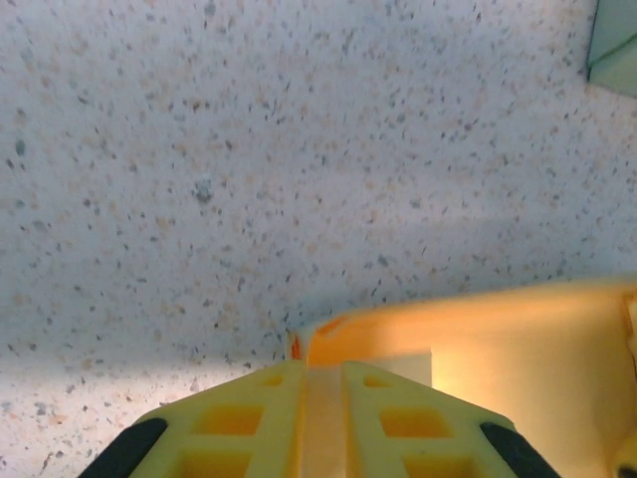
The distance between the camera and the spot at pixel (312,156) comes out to 15.0 cm.
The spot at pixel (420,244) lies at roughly 15.3 cm from the camera.
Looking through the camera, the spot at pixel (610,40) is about 16.0 cm away.
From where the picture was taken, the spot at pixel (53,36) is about 13.9 cm away.
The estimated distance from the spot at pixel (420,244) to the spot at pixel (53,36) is 15.7 cm.
